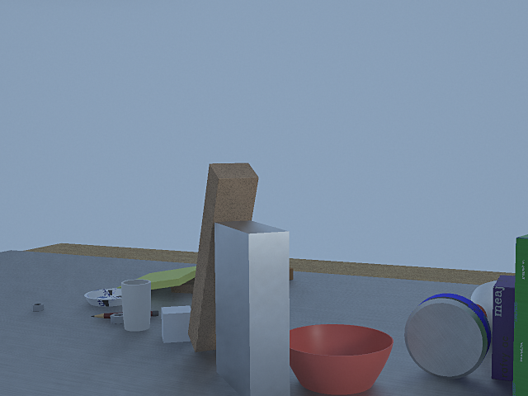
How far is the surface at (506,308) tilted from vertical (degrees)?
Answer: 0
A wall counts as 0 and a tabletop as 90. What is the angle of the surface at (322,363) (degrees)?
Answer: 18
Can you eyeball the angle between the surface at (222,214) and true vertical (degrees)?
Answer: 25
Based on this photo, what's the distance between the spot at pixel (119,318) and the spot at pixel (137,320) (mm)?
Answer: 52
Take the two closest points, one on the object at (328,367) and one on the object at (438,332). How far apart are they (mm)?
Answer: 21
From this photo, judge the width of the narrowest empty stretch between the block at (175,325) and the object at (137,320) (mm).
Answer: 33
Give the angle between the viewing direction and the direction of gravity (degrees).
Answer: 85
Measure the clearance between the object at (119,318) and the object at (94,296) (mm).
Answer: 82
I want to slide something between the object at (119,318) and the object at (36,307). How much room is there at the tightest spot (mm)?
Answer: 137
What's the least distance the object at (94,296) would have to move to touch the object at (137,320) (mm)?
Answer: 114
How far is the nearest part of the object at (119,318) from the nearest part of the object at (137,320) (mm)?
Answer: 16
